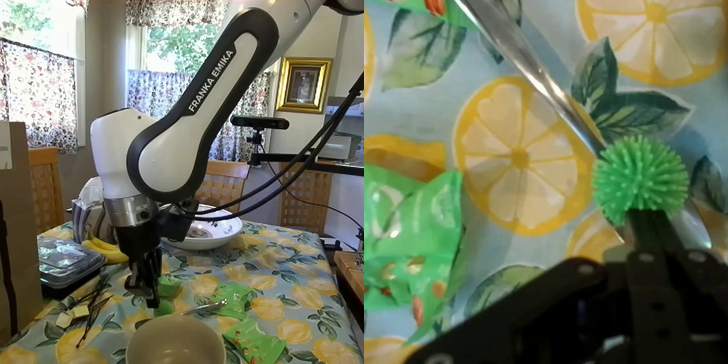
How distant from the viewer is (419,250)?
19.6 cm

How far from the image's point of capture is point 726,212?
0.212 m

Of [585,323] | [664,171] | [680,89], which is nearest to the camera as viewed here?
[585,323]

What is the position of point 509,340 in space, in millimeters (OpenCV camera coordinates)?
(-8, 34, 92)

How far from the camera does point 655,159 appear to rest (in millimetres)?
172

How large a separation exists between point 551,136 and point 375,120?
3.58 inches

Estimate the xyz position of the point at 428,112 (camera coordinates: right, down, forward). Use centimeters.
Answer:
(-5.9, -3.5, 22.6)

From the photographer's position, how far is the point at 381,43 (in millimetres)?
225

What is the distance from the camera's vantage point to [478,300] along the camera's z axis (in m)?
0.231

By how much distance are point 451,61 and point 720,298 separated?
17.5 centimetres

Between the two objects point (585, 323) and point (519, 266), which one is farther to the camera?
point (519, 266)

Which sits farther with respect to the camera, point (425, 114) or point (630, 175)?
point (425, 114)

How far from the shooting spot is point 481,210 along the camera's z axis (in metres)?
0.227

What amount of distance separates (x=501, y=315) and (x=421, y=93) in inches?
6.10

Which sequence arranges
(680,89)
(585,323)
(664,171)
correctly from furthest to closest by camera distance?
(680,89) > (664,171) > (585,323)

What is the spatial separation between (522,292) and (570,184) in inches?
4.61

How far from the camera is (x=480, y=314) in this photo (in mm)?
102

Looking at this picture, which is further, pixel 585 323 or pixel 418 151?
pixel 418 151

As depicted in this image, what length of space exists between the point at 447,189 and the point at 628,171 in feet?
0.252

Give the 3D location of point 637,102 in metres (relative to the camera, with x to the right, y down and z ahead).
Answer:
(0.045, -0.039, 0.213)

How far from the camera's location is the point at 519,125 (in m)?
0.222

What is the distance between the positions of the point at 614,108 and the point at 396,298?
5.69 inches

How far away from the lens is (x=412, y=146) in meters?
0.228
